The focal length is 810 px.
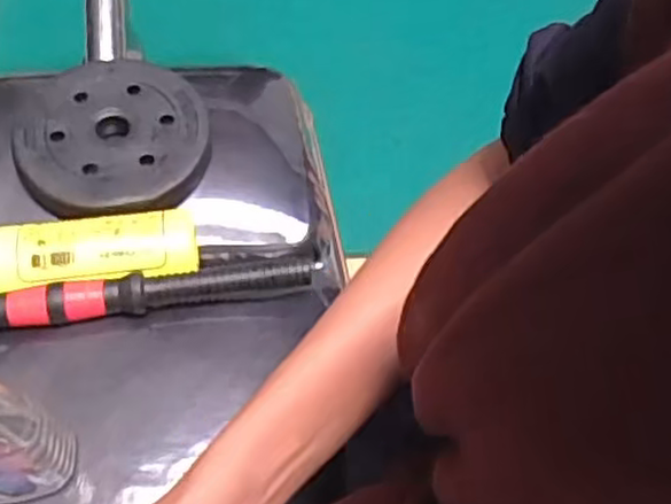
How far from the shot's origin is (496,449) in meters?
0.243

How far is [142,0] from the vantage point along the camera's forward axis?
53.89 inches

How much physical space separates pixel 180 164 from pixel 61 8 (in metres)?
0.904

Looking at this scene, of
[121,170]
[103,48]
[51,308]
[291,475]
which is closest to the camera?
[291,475]

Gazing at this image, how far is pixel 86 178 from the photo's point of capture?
68.3 centimetres

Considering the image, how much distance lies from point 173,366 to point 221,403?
0.160 feet

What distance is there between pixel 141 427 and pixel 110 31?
577mm

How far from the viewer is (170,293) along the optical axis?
0.635m

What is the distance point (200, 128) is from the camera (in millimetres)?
736

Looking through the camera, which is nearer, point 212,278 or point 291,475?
point 291,475

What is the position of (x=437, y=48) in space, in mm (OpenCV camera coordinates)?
(240, -489, 1902)

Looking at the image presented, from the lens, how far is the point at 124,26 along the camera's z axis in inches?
39.34

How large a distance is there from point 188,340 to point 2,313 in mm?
143

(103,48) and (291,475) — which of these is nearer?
(291,475)

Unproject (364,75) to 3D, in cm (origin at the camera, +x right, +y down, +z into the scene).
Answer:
(6.1, -40.1, 179.0)

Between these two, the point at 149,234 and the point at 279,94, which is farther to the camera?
the point at 279,94

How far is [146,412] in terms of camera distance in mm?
603

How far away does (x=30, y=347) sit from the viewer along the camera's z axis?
0.619 meters

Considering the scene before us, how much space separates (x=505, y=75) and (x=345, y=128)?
544mm

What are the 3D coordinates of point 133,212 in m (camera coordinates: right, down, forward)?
(-0.170, -0.034, 0.665)

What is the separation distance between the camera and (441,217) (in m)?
0.393

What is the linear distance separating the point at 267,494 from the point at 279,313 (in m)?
0.319

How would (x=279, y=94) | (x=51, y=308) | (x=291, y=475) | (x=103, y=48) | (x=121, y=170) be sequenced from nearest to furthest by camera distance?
(x=291, y=475) → (x=51, y=308) → (x=121, y=170) → (x=279, y=94) → (x=103, y=48)
